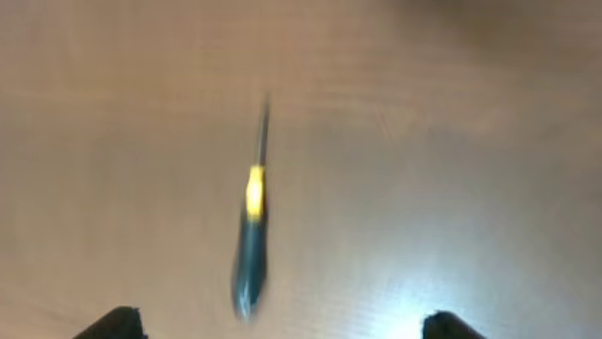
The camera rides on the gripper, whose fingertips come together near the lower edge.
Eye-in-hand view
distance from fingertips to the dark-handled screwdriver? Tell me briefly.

23.7cm away.

